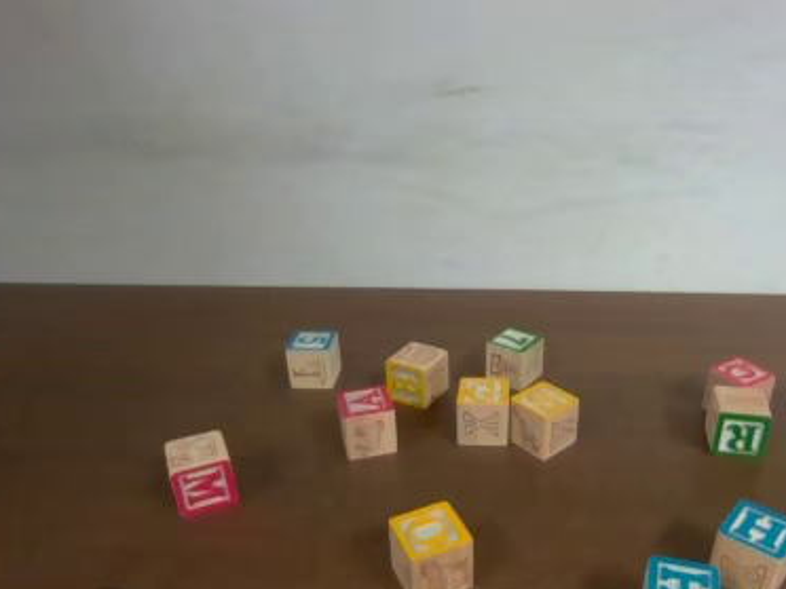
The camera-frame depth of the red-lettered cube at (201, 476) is 0.354 m.
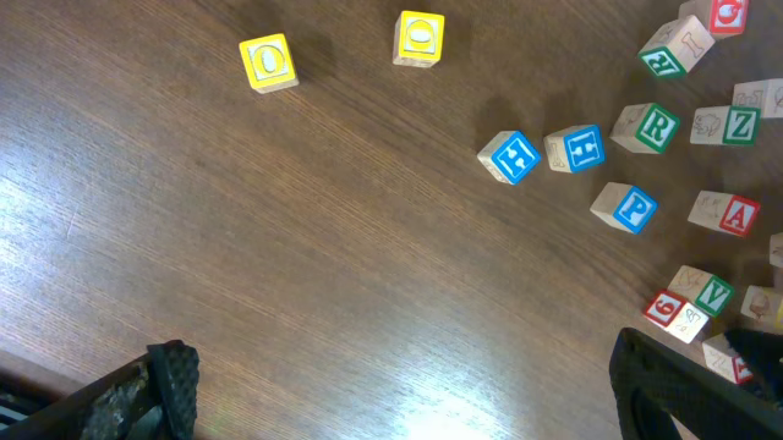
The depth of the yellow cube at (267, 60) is 0.263 m.
